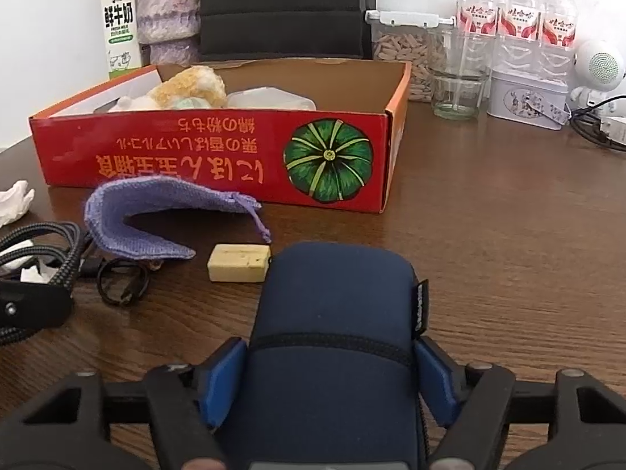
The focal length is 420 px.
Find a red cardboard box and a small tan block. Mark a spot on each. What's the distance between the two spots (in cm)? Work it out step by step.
Red cardboard box: pixel (226, 165), depth ≈ 28.8 cm
Small tan block: pixel (237, 263), depth ≈ 21.9 cm
Difference across the image ≈ 7.0 cm
Depth difference = 28.8 − 21.9 = 6.9 cm
Straight-line distance = √(difference across the image² + depth difference²) = √(7.0² + 6.9²) = 9.8 cm
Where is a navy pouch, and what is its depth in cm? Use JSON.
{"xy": [338, 324], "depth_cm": 13.3}
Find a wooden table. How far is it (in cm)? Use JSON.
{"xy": [556, 290], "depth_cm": 21.8}
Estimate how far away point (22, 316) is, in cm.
13.2
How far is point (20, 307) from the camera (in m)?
0.13
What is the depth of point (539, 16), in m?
0.49
